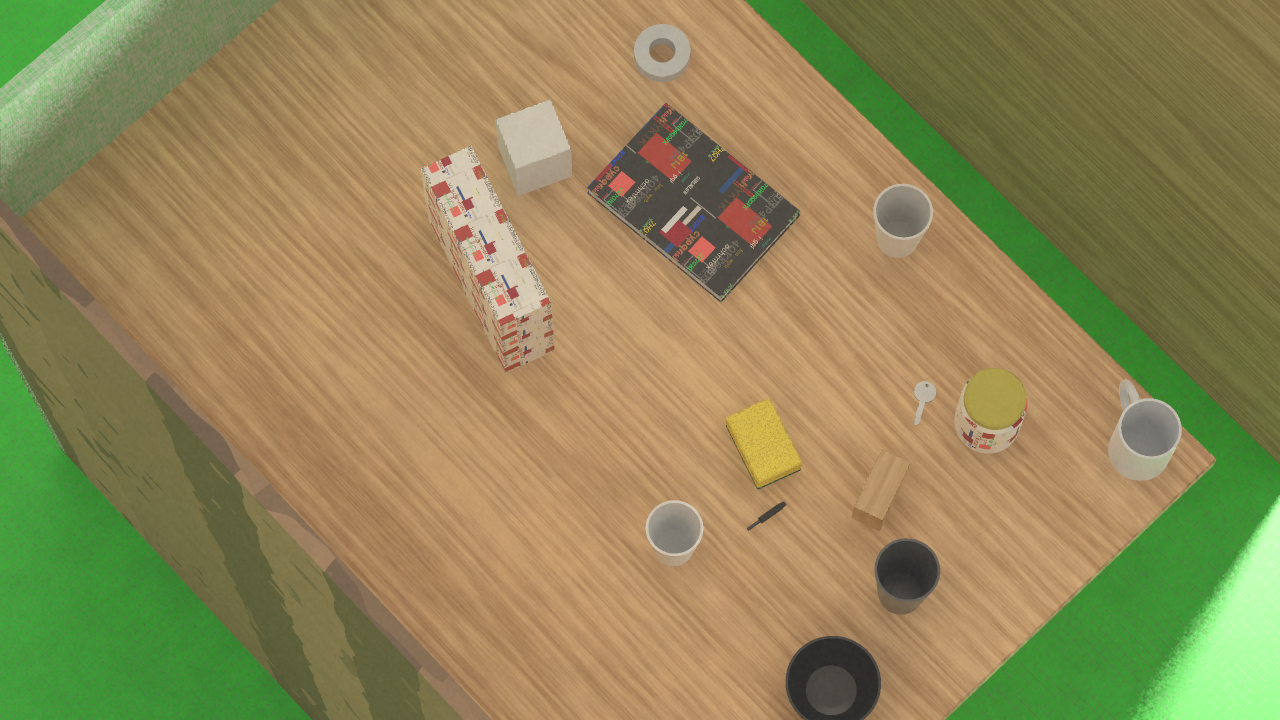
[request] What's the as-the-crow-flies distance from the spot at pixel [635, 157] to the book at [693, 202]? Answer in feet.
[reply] 0.3
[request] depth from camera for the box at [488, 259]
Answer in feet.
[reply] 13.2
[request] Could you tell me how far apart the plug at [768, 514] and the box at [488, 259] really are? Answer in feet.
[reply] 1.4
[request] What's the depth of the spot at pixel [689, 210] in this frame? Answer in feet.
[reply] 13.8
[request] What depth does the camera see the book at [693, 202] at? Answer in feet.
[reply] 13.8
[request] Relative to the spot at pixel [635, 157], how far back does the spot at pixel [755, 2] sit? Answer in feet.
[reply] 3.2
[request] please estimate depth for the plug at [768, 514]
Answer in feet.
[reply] 13.5
